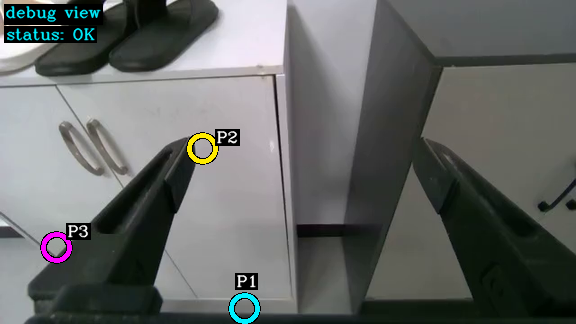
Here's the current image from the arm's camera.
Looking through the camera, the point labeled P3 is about 57.1 cm away.
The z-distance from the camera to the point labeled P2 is 39.8 cm.
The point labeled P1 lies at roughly 75.3 cm from the camera.
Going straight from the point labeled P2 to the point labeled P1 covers 53.2 cm.
